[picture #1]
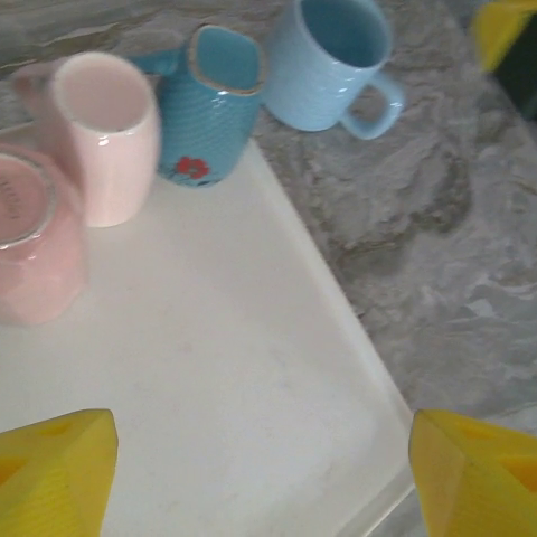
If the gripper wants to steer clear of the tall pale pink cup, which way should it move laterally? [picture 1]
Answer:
right
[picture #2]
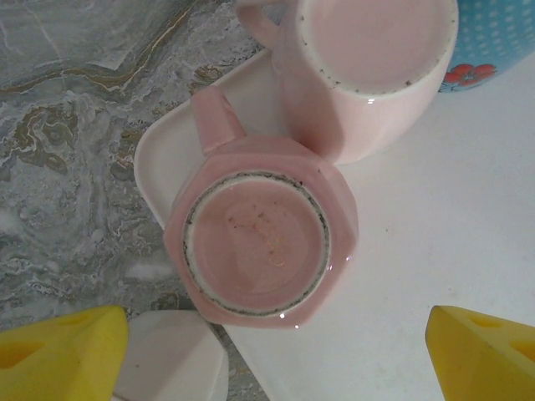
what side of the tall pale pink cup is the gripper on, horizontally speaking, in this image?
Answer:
left
